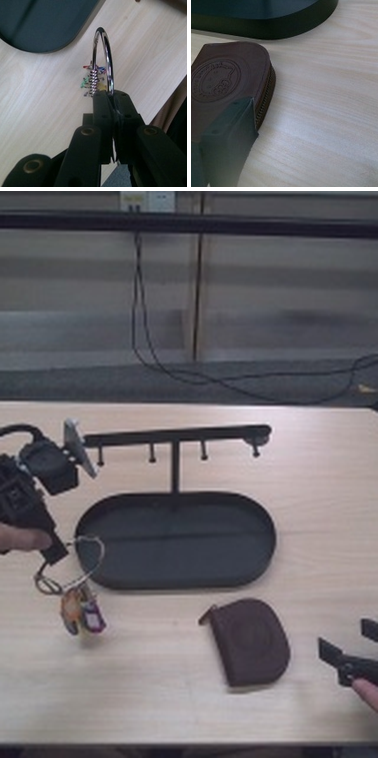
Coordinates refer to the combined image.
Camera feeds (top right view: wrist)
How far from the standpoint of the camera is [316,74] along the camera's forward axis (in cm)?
19.0

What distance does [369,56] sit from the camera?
184mm

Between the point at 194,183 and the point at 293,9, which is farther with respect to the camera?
the point at 293,9

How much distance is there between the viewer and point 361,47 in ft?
0.637

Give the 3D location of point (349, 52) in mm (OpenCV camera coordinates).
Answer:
(68, -43, 194)

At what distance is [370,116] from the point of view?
0.494 ft

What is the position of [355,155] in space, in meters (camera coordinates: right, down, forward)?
(0.053, 0.046, 0.137)

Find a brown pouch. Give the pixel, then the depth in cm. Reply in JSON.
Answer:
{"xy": [219, 84], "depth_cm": 17.4}

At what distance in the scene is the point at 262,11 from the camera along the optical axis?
0.273 meters

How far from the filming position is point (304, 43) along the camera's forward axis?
0.716 feet

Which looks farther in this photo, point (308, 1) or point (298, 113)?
point (308, 1)

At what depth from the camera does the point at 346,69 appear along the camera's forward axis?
0.600ft

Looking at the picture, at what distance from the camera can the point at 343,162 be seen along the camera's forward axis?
0.448 ft

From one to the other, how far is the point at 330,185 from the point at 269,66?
111mm

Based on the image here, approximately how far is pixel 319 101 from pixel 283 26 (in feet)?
0.327

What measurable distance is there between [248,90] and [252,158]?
0.055m

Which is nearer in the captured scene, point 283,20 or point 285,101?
point 285,101

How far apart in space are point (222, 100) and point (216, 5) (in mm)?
222
